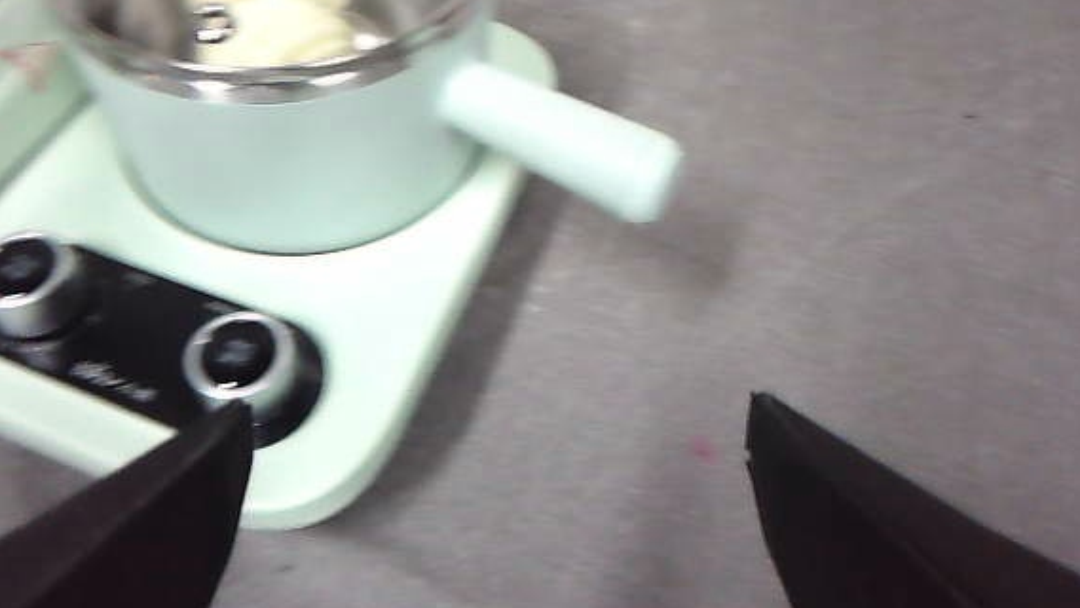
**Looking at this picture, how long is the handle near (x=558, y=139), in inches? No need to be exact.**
About 3 inches

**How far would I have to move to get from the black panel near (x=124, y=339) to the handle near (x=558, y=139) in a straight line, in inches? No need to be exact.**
About 7 inches

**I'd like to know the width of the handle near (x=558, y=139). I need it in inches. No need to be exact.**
About 1 inch

